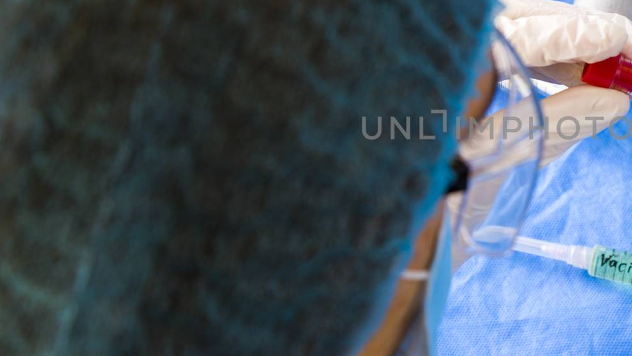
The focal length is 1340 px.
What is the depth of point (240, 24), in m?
0.349
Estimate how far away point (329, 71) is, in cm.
35.6
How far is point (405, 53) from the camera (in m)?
0.368
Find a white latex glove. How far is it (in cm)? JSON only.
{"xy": [565, 60], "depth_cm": 52.0}
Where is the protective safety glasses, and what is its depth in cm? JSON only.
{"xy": [496, 159], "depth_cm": 42.7}
